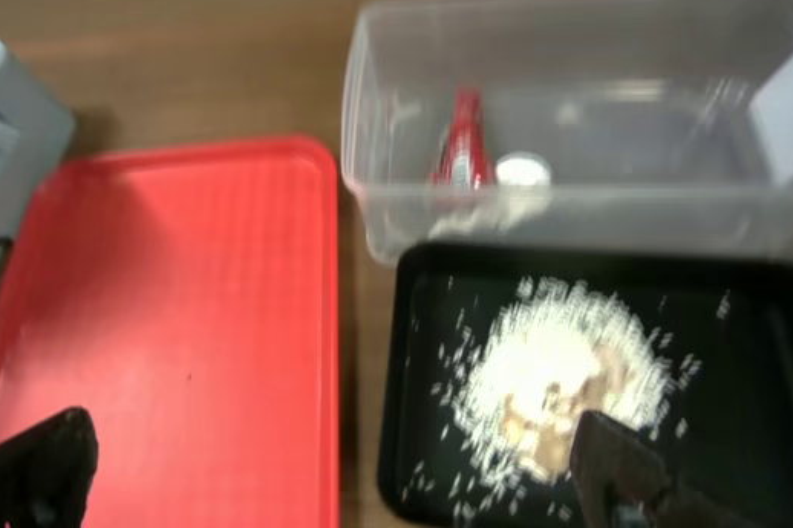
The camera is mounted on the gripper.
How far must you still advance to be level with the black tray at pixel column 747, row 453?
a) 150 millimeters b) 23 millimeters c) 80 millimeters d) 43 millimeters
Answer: a) 150 millimeters
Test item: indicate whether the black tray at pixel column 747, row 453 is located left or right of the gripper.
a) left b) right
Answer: b) right
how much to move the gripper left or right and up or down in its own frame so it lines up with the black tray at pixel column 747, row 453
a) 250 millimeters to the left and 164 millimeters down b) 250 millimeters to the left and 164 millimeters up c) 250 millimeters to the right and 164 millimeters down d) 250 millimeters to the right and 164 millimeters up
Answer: c) 250 millimeters to the right and 164 millimeters down
